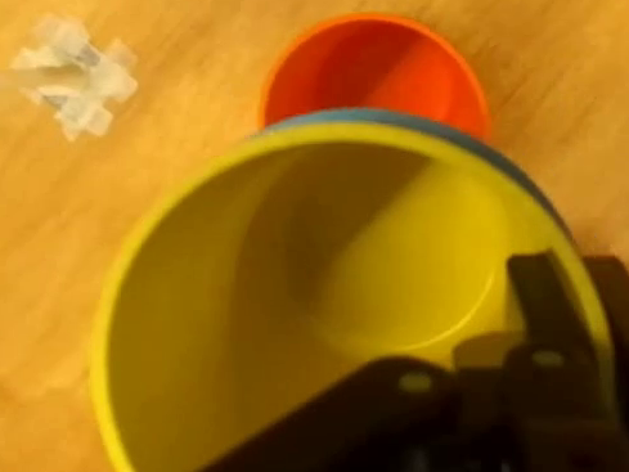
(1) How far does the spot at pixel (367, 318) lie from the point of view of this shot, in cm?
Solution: 22.8 cm.
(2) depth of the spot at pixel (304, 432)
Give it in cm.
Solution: 11.1 cm or so.
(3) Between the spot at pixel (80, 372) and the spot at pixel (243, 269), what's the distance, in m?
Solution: Straight line: 0.274 m.
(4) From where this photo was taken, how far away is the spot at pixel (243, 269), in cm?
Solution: I'd estimate 20.7 cm.
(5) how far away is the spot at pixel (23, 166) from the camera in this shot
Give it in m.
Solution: 0.430 m, roughly.
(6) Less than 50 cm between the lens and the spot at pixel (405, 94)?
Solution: Yes
